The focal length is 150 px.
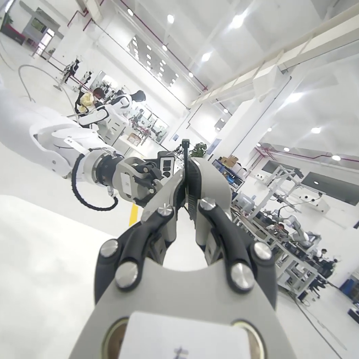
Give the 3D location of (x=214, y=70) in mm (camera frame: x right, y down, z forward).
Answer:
(2191, -6841, 8824)

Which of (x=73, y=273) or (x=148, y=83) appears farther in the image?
(x=148, y=83)

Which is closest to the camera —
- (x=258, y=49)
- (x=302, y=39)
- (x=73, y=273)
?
(x=73, y=273)

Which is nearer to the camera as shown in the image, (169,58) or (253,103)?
(253,103)

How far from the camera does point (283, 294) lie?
327.6cm

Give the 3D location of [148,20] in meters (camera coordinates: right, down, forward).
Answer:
(-1.837, -9.369, 8.292)

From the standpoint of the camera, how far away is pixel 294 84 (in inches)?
210.19

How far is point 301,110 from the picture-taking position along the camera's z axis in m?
7.228

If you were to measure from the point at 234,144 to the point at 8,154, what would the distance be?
5835 mm

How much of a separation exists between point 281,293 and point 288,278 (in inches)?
16.72

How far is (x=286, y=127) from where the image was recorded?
864.1 centimetres

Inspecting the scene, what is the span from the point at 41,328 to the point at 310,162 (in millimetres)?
14005

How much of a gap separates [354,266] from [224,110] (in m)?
11.069

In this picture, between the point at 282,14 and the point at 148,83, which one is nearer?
the point at 282,14

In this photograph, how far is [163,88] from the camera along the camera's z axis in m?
9.383

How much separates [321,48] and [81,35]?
10643 millimetres

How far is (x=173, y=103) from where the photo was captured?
32.184 ft

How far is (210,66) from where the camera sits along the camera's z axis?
8.776m

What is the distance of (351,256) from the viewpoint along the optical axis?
25.930 feet

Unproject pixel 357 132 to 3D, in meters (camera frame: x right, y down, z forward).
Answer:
(8.306, -2.200, 6.534)

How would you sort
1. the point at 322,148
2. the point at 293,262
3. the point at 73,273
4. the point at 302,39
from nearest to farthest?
1. the point at 73,273
2. the point at 293,262
3. the point at 302,39
4. the point at 322,148

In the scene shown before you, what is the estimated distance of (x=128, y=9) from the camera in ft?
25.100

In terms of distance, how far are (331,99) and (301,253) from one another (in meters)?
6.934
